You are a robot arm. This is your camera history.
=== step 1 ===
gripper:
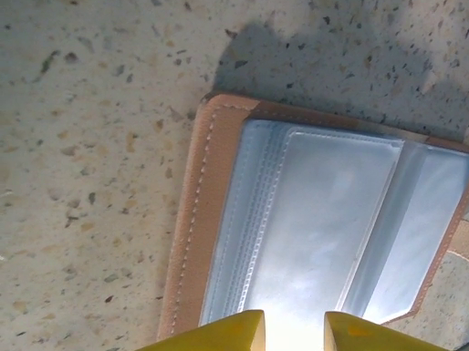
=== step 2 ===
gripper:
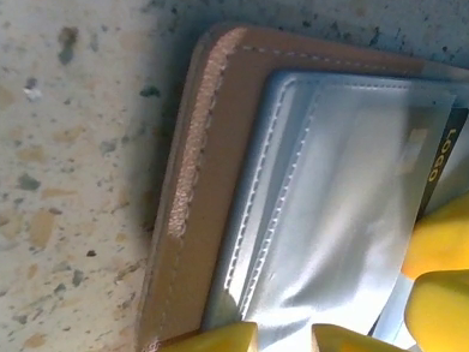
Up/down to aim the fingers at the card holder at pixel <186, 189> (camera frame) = up
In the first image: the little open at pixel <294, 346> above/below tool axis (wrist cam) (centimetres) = down by 4.3
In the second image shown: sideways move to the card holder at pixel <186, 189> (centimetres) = left by 1.4
